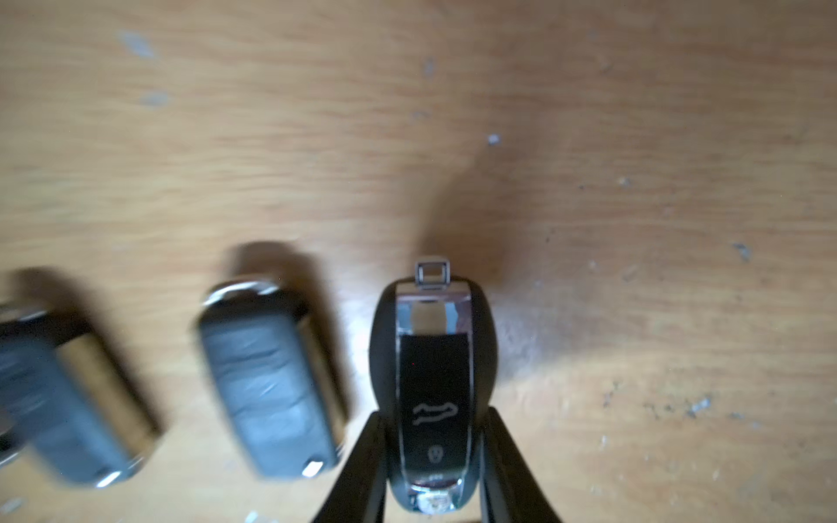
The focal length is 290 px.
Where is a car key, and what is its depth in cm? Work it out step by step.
Position in the image: (266, 356)
Edge pixels: (238, 278), (306, 476)
Apparent span = √((306 − 238)² + (476 − 278)²) = 209 px
Real span ≈ 6.6 cm
Distance from the camera = focal length × real span / apparent span = 290 × 6.6 / 209 = 9.2 cm
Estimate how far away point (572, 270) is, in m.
0.088
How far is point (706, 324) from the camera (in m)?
0.093
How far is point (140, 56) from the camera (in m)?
0.073
